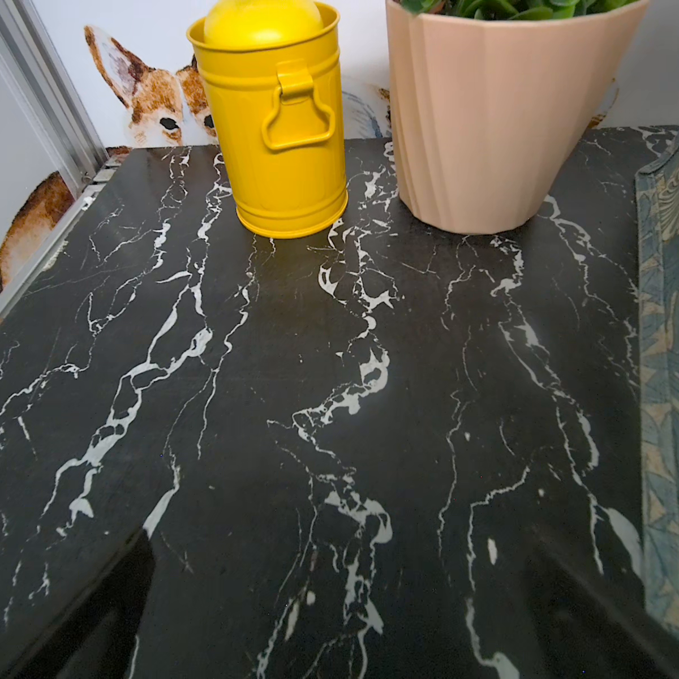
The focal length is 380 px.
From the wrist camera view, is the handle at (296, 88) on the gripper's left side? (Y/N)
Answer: Y
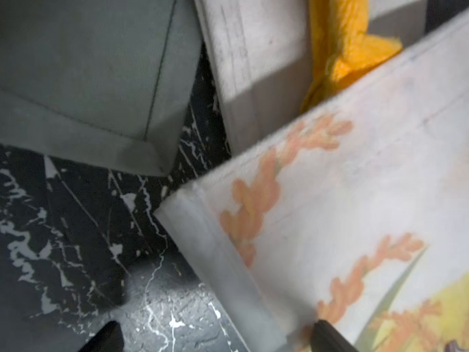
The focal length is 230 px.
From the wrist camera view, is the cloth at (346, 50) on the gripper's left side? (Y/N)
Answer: N
